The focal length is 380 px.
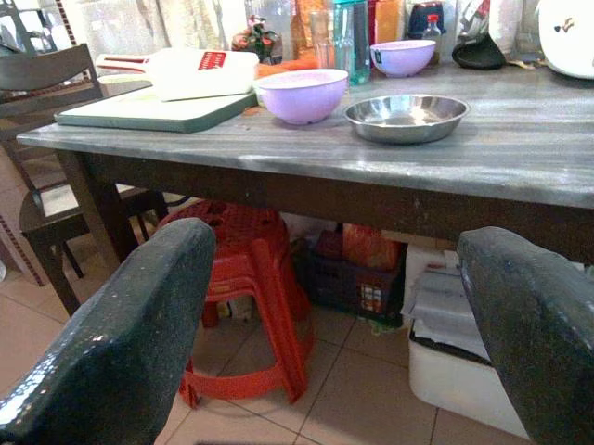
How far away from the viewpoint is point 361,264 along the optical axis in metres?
1.10

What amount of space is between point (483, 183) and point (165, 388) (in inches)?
13.65

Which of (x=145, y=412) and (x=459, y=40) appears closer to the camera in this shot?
(x=145, y=412)

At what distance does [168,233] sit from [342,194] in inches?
14.95

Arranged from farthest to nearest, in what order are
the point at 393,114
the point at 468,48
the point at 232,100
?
the point at 468,48 → the point at 232,100 → the point at 393,114

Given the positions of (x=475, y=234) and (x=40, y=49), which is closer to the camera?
(x=475, y=234)

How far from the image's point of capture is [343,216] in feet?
1.58

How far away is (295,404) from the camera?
0.94 metres

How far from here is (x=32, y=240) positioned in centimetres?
100.5

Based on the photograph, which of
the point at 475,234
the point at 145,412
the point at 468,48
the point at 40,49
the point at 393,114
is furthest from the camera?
the point at 40,49

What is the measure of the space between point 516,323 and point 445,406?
965mm

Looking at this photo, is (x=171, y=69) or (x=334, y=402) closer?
(x=171, y=69)

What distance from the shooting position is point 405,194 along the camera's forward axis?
1.396ft

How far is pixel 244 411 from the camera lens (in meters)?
0.94

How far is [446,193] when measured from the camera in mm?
394

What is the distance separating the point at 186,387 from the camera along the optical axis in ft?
3.05

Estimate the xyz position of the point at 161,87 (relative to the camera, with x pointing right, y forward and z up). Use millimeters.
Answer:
(-262, 718, 245)

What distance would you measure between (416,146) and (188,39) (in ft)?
3.31

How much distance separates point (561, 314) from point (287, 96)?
1.643 feet

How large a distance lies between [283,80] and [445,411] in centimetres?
82.5

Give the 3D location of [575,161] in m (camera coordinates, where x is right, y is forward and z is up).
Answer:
(0.270, 0.363, 0.052)

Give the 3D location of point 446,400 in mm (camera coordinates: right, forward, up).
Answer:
(347, 869, -433)

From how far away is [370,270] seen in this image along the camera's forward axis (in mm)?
1079
